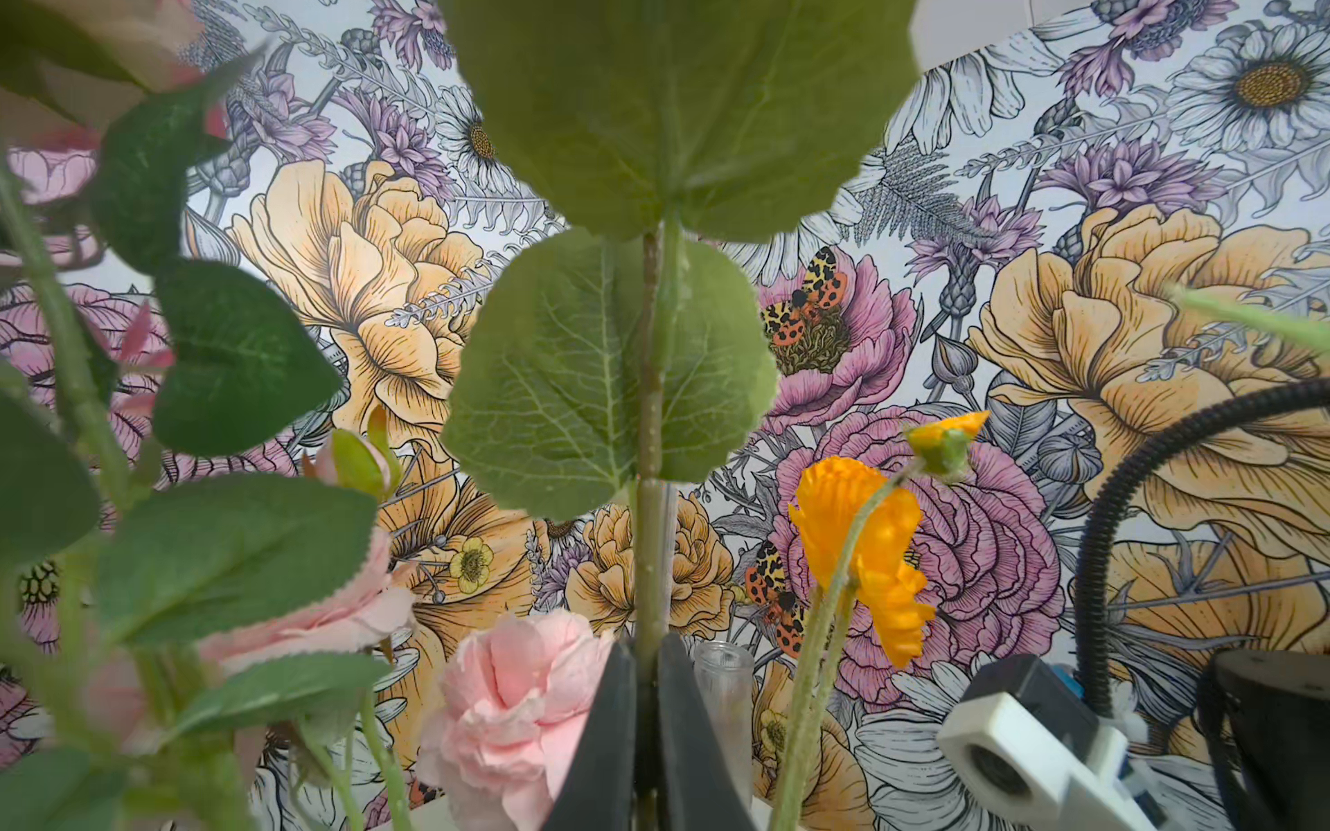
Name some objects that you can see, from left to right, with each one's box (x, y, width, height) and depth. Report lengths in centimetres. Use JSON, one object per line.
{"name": "pink flower", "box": [243, 69, 93, 93], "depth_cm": 48.2}
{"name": "pink flower", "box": [417, 610, 195, 221], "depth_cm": 15.4}
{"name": "pink flower", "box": [759, 247, 157, 186], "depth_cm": 67.1}
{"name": "pink flower", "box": [769, 407, 295, 304], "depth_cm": 54.0}
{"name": "orange poppy flower", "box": [789, 457, 145, 211], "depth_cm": 18.2}
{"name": "orange poppy flower", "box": [905, 411, 84, 70], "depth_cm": 15.7}
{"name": "pink flower", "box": [907, 196, 137, 87], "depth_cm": 56.1}
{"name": "pink flower", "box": [1035, 139, 189, 76], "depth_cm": 49.7}
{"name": "pink flower", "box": [1061, 37, 74, 60], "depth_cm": 52.1}

